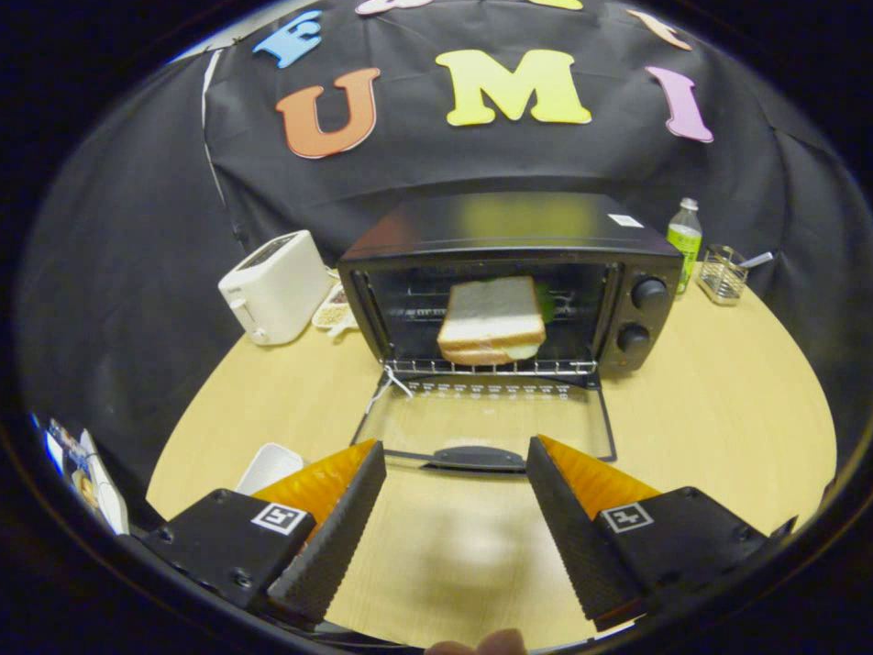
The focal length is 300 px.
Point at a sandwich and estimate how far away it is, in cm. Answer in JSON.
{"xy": [494, 321], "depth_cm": 28.3}
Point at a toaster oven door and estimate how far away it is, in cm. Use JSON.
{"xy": [487, 418], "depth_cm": 31.7}
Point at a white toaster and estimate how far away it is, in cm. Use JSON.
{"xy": [273, 287], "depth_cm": 40.8}
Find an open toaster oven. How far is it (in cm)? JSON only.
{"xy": [512, 224], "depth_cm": 27.2}
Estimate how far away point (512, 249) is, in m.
0.230
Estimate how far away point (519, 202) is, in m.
0.339
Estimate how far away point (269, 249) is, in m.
0.466
